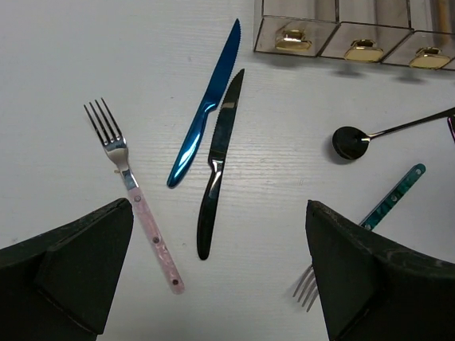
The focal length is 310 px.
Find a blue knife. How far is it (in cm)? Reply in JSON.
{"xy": [206, 108], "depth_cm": 35.1}
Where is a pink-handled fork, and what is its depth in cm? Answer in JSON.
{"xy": [135, 196], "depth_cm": 32.3}
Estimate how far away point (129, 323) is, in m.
0.308
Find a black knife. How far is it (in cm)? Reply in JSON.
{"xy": [217, 164], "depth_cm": 34.2}
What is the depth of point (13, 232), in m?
0.315
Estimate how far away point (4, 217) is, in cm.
31.6
